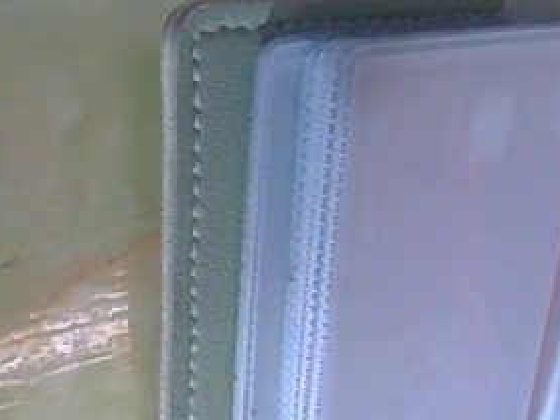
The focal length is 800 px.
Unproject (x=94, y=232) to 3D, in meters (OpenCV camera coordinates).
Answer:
(-0.025, 0.003, 0.107)

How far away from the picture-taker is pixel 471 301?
132mm

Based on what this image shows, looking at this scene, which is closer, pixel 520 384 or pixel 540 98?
pixel 540 98

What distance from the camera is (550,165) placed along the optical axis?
0.13 meters

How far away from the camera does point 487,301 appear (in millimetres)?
134

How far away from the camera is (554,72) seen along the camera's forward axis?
0.12 metres

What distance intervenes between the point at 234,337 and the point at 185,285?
12 millimetres

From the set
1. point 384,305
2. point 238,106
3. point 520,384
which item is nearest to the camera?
point 238,106

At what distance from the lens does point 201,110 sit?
0.10 m

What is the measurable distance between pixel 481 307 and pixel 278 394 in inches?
1.49

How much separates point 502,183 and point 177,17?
0.06m

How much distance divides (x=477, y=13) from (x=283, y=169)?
4.3 cm

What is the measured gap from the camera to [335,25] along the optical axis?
0.354 feet

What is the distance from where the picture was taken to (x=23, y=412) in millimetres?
111

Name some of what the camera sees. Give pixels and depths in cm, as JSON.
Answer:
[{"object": "sleeved pale red-edged card", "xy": [467, 240], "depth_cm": 12.6}]

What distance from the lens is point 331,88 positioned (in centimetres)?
10.2

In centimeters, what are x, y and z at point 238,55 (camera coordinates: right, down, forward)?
(-0.5, -1.9, 10.0)
